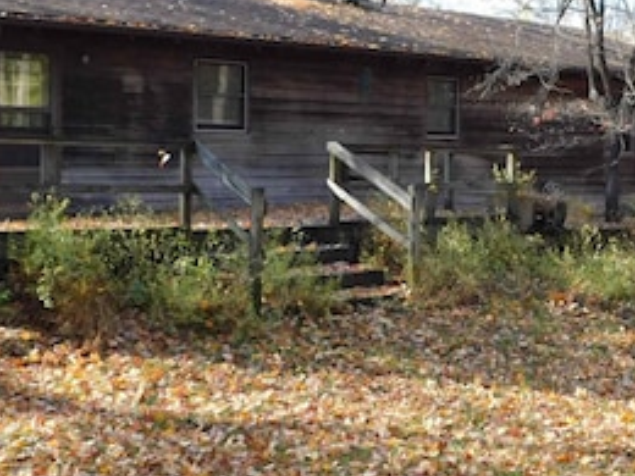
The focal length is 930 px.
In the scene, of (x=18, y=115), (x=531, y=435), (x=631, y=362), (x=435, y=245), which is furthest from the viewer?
(x=18, y=115)

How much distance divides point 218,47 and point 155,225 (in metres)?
5.77

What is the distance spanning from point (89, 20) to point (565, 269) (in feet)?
25.0

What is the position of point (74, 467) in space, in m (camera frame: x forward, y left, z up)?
(6.64, 1.59, -1.52)

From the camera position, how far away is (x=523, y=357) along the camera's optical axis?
9472 mm

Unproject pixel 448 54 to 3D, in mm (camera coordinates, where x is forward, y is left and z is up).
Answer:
(17185, -2452, 3434)

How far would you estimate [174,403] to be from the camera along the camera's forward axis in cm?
789

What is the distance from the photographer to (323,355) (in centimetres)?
922

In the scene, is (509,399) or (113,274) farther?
(113,274)

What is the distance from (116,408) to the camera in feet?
25.4

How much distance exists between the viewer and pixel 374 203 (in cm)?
1499

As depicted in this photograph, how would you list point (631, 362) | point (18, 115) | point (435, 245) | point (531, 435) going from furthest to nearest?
point (18, 115) > point (435, 245) > point (631, 362) > point (531, 435)

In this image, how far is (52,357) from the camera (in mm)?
8938

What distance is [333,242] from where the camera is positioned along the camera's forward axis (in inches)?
476

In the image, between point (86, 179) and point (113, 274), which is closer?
point (113, 274)

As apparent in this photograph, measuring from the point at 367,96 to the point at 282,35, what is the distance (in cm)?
220

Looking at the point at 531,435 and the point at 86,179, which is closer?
the point at 531,435

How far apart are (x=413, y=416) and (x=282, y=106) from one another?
9512 mm

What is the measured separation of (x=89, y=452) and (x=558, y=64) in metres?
12.7

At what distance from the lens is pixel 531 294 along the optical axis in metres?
11.7

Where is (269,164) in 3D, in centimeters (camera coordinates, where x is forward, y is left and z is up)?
(1619, 78, 126)

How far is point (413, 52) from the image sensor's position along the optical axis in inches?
664

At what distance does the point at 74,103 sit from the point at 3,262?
196 inches
